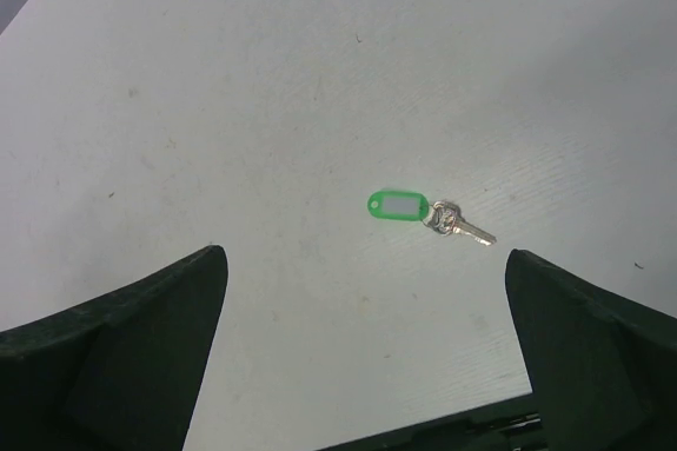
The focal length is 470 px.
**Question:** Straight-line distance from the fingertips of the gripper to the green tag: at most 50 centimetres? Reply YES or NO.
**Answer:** YES

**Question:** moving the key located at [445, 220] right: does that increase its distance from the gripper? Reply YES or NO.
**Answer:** YES

